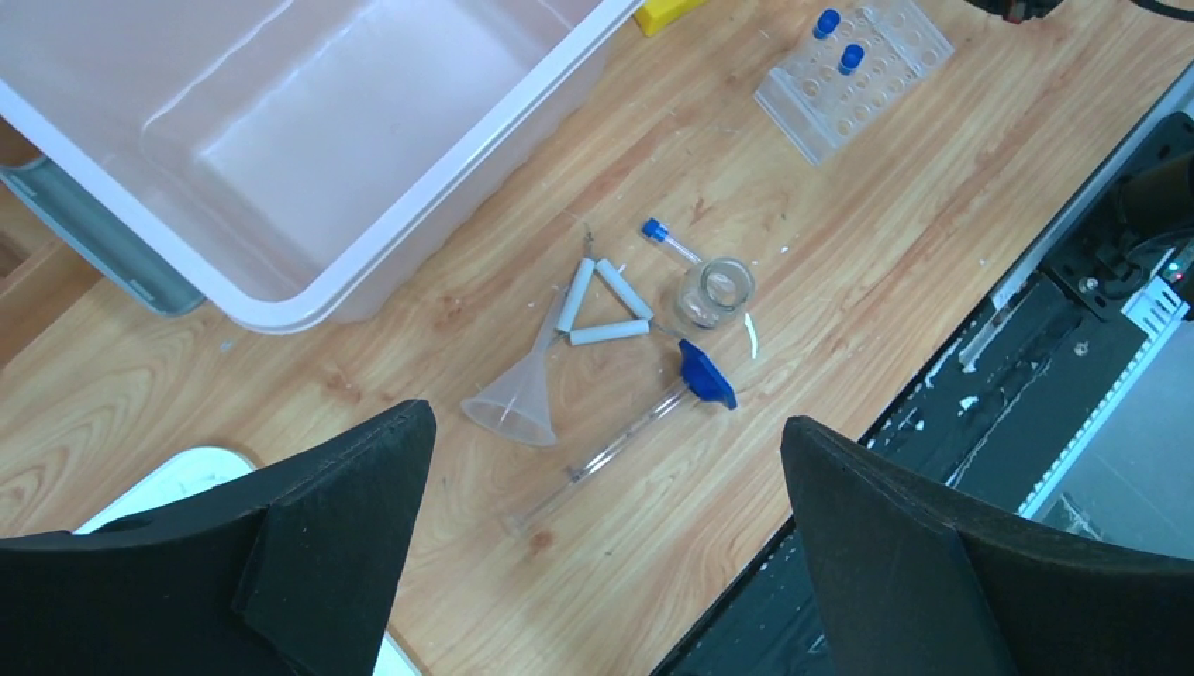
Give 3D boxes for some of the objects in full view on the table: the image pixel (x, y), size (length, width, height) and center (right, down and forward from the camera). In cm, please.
1. clear plastic funnel: [516, 406]; [9.9, 5.8, 5.4]; [-3.3, 2.5, 39.8] cm
2. small glass jar: [714, 292]; [4.2, 3.9, 7.8]; [6.9, -2.5, 40.3] cm

